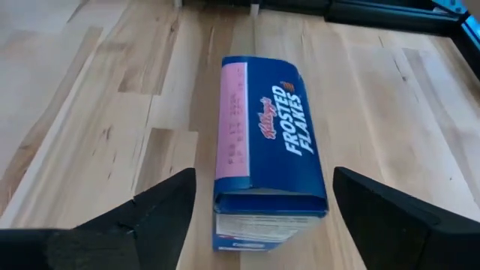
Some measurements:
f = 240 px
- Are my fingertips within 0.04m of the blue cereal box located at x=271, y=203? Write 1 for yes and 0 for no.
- 1
